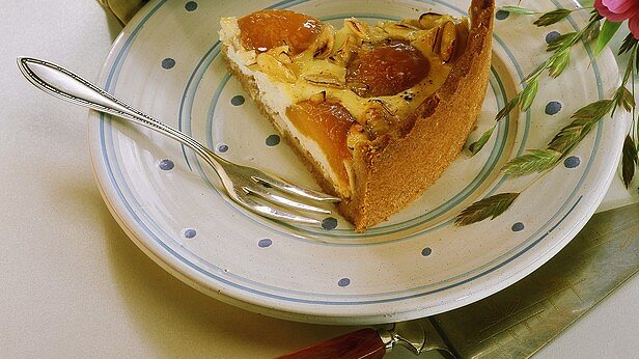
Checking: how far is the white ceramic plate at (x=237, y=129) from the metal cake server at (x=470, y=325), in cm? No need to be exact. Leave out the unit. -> 16
